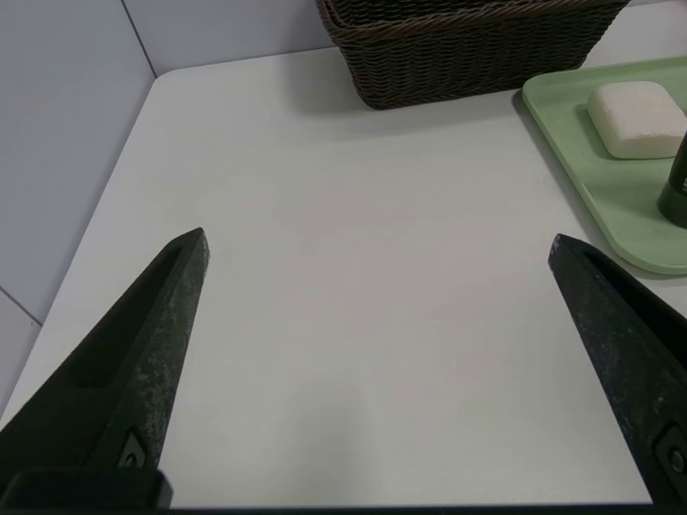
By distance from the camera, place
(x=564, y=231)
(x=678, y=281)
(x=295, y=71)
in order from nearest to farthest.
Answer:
(x=678, y=281) → (x=564, y=231) → (x=295, y=71)

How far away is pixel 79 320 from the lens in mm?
349

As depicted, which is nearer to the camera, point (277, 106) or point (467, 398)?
point (467, 398)

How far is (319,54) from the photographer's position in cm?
60.0

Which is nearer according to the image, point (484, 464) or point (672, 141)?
point (484, 464)

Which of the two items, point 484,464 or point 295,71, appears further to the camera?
point 295,71

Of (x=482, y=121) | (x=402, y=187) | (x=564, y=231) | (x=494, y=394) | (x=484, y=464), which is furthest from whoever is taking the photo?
(x=482, y=121)

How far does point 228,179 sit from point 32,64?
0.182 metres

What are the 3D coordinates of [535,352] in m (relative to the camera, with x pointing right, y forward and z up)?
(0.119, 0.283, -0.059)

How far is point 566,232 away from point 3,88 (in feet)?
1.433

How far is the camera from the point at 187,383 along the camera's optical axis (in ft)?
0.985

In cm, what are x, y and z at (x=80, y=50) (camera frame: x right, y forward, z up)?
(-25.9, 45.2, 20.4)

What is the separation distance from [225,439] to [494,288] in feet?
0.660

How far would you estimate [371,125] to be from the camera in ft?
1.558

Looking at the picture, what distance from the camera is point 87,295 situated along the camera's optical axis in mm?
364

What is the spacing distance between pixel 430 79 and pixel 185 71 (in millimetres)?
344

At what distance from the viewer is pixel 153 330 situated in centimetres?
8.5

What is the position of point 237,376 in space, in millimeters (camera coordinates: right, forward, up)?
(-69, 299, -77)

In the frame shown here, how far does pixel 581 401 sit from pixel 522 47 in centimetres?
33.6

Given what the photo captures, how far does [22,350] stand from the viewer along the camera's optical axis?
33.0cm

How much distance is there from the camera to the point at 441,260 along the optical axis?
1.124ft

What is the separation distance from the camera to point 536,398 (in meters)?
0.264

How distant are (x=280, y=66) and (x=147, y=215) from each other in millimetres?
285
